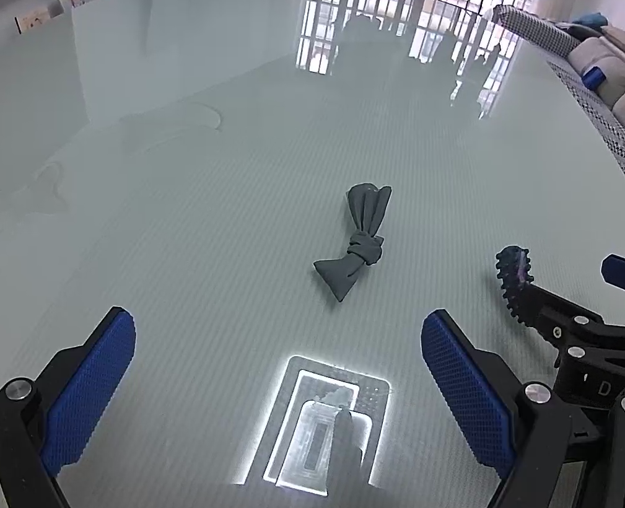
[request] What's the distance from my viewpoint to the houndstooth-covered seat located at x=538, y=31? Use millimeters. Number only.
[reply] 1996
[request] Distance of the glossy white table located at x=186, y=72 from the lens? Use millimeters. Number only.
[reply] 305
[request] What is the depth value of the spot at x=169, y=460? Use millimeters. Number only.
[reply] 125
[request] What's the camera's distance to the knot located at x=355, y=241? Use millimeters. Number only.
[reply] 186
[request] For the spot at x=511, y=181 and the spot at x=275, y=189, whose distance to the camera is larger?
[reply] spot at x=511, y=181
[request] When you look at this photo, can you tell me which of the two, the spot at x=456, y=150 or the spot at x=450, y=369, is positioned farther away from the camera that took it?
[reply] spot at x=456, y=150
